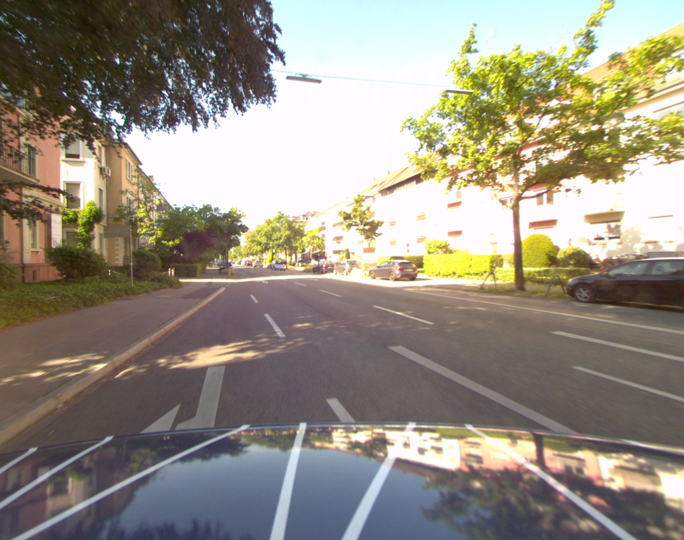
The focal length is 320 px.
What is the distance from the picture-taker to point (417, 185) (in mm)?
40763

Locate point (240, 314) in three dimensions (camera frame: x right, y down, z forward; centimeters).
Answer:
(-324, 141, 985)

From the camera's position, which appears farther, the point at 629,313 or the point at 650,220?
the point at 650,220

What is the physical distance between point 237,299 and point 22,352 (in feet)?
29.1

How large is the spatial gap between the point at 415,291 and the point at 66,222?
24974 mm

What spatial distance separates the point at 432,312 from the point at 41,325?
10365 millimetres

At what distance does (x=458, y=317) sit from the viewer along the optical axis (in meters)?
8.76

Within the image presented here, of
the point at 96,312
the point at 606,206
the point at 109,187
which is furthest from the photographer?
the point at 109,187

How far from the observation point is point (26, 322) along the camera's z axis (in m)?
6.94

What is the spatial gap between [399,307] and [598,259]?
19348 mm

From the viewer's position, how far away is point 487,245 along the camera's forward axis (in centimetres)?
3141

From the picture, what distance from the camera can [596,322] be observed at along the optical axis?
8642 mm

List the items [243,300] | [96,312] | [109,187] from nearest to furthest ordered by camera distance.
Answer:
[96,312] < [243,300] < [109,187]

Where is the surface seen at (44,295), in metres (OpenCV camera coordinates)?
(-9.23, 0.81, 8.92)

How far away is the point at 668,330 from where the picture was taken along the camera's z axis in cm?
787

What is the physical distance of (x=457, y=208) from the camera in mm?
35001

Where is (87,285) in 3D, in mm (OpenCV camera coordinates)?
(-10509, 646, 12091)

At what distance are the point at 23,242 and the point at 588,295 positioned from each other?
878 inches

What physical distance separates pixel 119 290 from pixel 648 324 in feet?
52.9

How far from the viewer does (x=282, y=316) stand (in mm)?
9482

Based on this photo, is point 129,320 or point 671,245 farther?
point 671,245

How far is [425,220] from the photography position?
131 ft
